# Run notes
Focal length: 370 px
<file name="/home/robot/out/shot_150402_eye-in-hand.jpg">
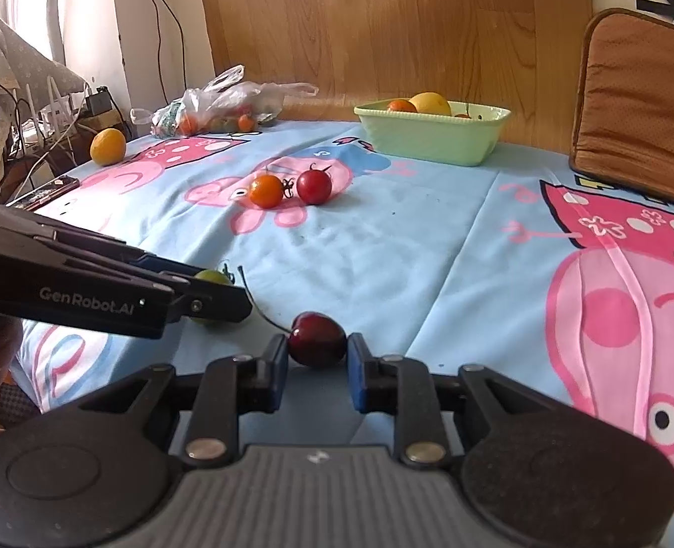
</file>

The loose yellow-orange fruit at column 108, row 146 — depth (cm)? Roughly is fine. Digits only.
50
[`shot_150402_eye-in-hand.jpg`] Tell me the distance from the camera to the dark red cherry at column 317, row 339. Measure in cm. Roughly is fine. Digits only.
14
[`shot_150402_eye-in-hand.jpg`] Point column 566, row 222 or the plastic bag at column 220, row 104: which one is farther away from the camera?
plastic bag at column 220, row 104
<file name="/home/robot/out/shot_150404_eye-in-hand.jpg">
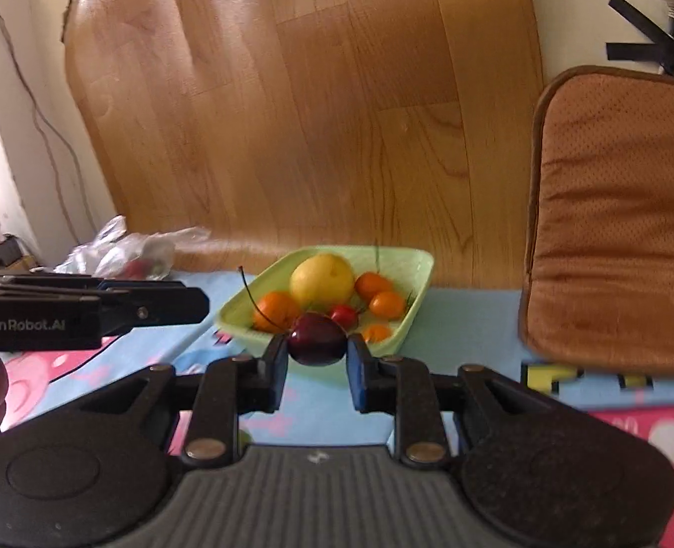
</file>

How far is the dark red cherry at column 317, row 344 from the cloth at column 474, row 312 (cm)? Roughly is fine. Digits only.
26
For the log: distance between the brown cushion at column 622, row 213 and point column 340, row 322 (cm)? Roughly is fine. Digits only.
32
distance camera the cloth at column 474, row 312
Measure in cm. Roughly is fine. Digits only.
36
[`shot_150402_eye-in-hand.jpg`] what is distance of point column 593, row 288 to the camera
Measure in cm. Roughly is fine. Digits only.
19
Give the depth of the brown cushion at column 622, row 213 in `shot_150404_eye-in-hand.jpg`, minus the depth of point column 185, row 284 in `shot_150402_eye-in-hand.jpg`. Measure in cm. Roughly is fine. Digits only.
15
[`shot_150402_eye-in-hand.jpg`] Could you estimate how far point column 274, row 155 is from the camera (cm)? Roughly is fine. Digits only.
43
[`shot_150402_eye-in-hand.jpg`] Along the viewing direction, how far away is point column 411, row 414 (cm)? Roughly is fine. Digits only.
7
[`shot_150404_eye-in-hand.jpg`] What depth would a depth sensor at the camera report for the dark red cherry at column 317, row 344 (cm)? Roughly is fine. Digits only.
14
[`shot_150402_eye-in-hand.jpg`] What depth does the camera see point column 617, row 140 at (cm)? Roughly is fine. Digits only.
40
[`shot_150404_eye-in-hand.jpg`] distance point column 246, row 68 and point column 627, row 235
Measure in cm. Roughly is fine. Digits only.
48
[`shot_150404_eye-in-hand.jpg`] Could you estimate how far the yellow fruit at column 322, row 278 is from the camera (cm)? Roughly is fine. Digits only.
36
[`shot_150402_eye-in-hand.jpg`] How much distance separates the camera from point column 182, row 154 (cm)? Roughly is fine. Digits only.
49
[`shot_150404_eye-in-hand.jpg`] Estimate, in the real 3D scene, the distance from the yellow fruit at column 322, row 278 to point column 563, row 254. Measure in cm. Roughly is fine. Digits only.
26
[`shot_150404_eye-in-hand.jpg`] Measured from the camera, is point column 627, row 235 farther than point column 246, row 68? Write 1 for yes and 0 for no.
0
